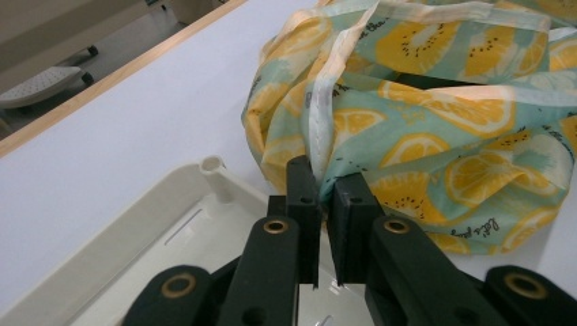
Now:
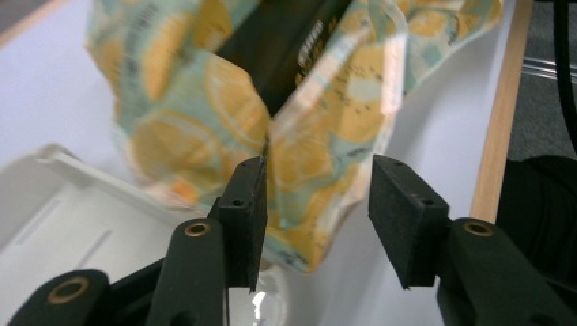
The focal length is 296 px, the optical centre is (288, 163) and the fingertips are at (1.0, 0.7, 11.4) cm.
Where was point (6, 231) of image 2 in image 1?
[157, 229]
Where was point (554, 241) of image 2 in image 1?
out of view
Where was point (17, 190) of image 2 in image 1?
[174, 194]
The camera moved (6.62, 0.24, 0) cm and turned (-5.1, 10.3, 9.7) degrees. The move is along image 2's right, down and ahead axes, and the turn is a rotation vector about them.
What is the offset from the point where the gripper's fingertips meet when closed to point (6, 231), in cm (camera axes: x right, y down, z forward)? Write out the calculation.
Match in image 1: (157, 229)
Lens distortion: small
Corrected for the turn = (157, 229) rotated by (5.1, -10.3, -9.7) degrees = (103, 234)
Disparity in x = 103 - 6 = 97 px
Pixels from centre = 103 - 288 = -185 px
Depth = (focal length × move right - pixels from centre × move ahead) / disparity = (296 × 6.62 - (-185) × 0) / 97 = (1959.52 - 0) / 97 = 1959.52 / 97 = 20.2 cm
Right of the camera ≈ -19.4 cm
Down from the camera ≈ 4.7 cm
Offset = (right, down, depth) - fingertips = (-19.4, 4.7, 20.2) - (1.0, 0.7, 11.4) = (-20.4, 4.0, 8.8) cm
Would closing now pinch that exact spot? no
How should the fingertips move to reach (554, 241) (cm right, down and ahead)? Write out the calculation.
Match in image 1: out of view, so can't triangulate
Estimated depth ≈ 22.1 cm
Right of the camera ≈ 20.0 cm
Down from the camera ≈ 5.9 cm
Offset = (right, down, depth) - fingertips = (20.0, 5.9, 22.1) - (1.0, 0.7, 11.4) = (19.0, 5.2, 10.7) cm
Would closing now pinch that exact spot? no
